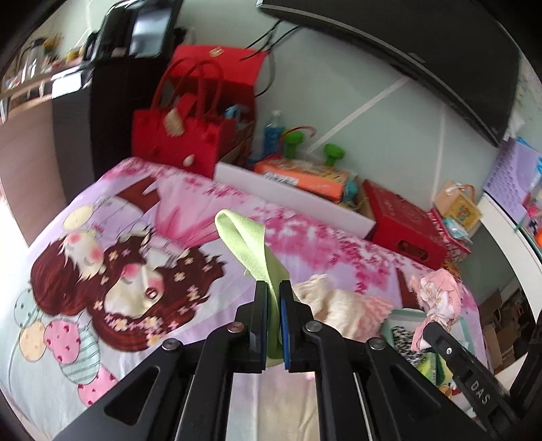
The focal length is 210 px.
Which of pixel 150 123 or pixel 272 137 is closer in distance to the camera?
pixel 150 123

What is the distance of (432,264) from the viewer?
0.554m

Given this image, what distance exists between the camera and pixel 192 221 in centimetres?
35.0

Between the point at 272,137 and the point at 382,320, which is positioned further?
the point at 272,137

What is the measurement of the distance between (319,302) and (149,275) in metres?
0.227

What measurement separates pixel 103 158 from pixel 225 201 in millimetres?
419

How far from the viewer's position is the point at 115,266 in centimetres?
23.3

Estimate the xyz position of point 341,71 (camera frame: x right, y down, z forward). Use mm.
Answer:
(238, -535, 504)

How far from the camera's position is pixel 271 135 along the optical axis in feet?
2.103

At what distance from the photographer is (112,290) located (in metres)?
0.210

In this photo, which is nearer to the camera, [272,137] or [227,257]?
[227,257]

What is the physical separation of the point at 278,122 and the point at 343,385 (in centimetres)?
72.7

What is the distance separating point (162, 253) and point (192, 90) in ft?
1.691

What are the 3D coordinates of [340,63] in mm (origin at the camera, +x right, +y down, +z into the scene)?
(232, -559, 487)

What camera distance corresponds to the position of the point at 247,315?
0.283ft

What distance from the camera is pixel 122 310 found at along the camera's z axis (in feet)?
0.654

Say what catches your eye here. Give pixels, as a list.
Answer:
- folded green cloth (247, 241)

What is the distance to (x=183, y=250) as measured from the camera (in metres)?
0.299
